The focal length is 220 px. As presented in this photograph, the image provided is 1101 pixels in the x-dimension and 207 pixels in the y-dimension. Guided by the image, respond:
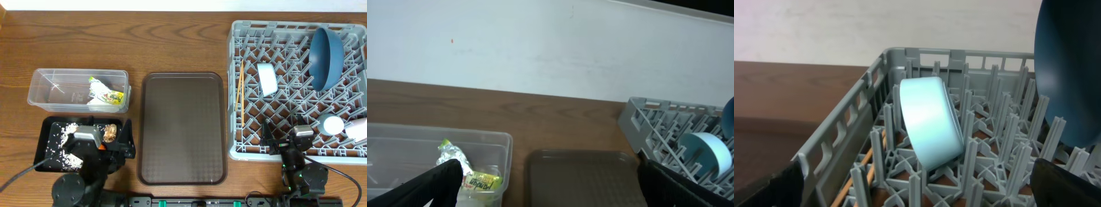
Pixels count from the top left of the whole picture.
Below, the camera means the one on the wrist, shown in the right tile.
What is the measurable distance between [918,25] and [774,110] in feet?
1.238

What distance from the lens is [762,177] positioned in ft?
0.987

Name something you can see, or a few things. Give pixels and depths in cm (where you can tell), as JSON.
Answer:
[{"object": "bowl", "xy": [930, 124], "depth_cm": 23.1}, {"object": "plate", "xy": [1088, 50], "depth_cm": 27.6}, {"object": "chopsticks", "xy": [870, 175]}]

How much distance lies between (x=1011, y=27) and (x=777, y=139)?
0.551m

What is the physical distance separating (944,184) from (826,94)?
343mm

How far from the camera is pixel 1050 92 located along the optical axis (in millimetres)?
324

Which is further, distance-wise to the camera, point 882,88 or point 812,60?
point 812,60

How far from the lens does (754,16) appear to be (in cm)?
61.2

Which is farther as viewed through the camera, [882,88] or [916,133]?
[882,88]

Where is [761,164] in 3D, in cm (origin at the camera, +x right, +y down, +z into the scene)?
(-22.4, 8.6, 32.0)

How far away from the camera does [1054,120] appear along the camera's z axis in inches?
10.55

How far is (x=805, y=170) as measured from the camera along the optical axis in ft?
0.677

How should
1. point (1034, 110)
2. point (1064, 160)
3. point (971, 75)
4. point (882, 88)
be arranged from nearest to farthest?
point (1064, 160)
point (1034, 110)
point (882, 88)
point (971, 75)

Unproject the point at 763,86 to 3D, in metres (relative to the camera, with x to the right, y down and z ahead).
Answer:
(-0.363, -0.040, 0.524)

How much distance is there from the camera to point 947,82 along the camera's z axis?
1.550 ft

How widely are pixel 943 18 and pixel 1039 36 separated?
27.7cm

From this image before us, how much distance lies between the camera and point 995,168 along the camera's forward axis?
300 millimetres

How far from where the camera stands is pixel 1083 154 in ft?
0.715
